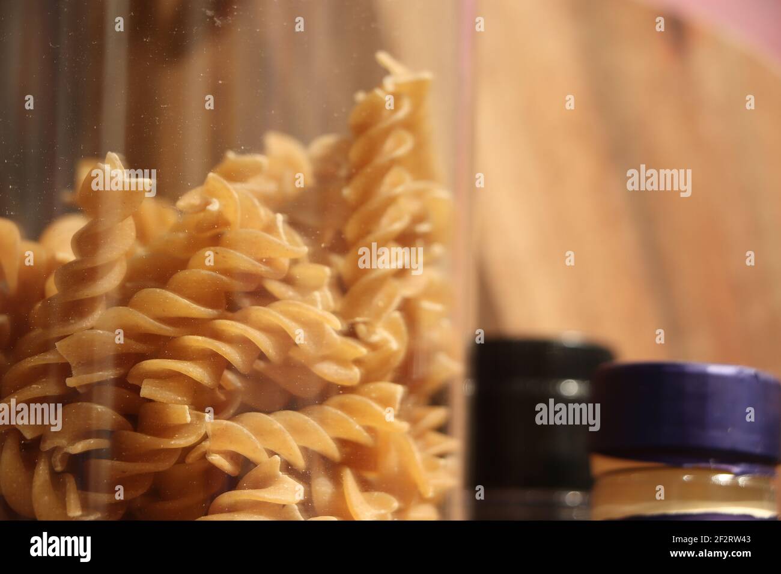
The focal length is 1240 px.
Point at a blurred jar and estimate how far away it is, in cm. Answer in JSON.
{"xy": [519, 434], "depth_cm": 27.7}
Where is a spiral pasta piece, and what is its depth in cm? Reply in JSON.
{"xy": [186, 287], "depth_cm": 19.0}
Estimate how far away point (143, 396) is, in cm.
18.7
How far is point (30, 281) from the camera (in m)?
0.20
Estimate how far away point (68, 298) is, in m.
0.19
